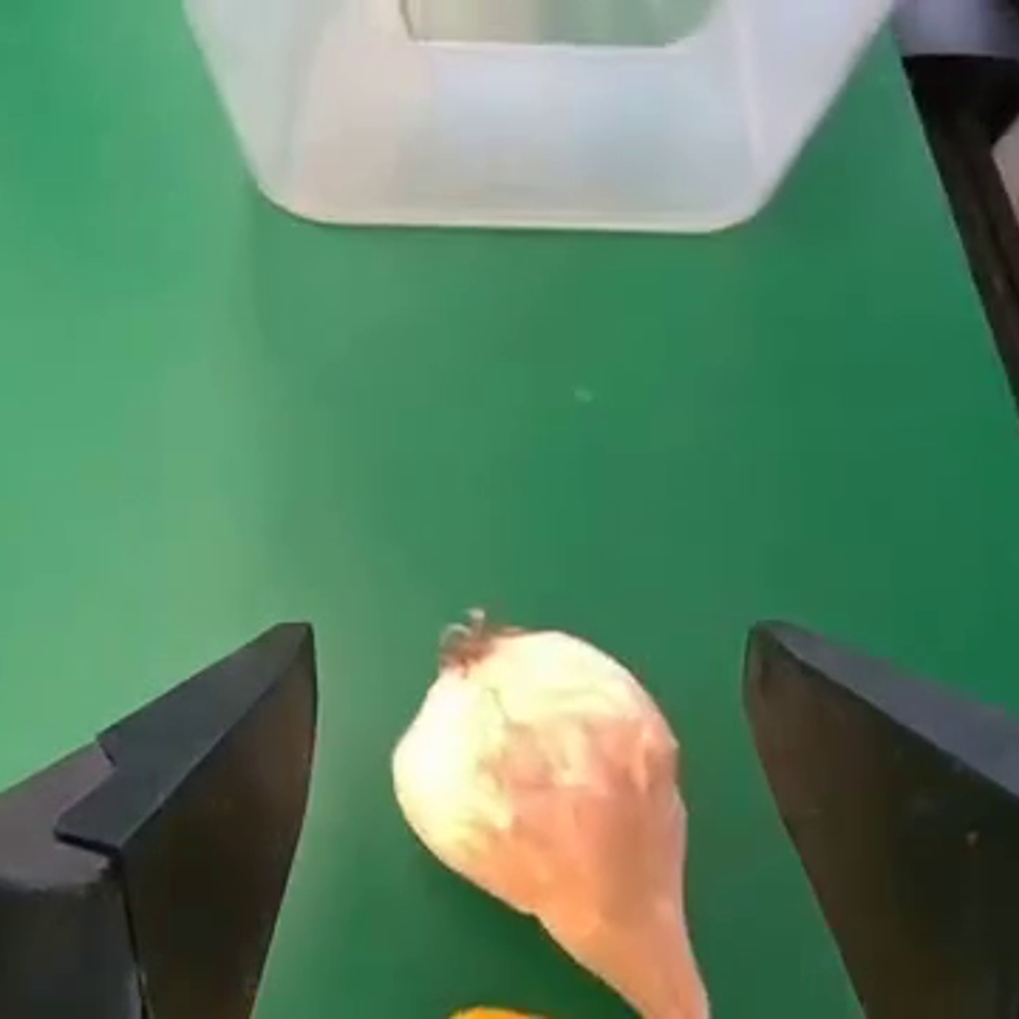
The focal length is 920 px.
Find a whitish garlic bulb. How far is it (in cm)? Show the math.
Location: (544, 802)
Endpoints: (514, 907), (662, 714)
Span in the image = √((662 - 514)² + (907 - 714)²) = 243 px
Actual span ≈ 3.4 cm
Depth = focal length × actual span / span in the image = 920 × 3.4 / 243 = 12.9 cm
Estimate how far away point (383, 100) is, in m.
0.18
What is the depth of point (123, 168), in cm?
21.8
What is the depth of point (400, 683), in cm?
16.6
